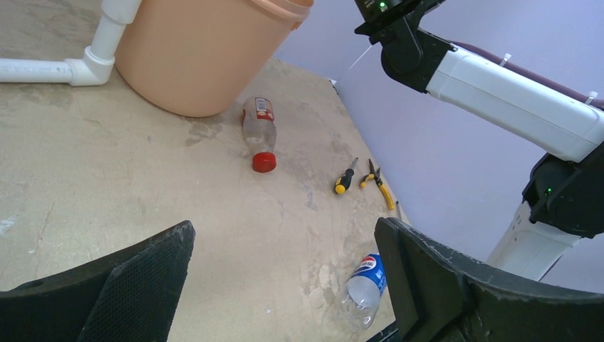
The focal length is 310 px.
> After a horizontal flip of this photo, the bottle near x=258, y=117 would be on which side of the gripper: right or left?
right
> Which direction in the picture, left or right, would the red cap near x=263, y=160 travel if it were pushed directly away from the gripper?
left
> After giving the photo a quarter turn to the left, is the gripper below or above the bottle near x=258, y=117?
above
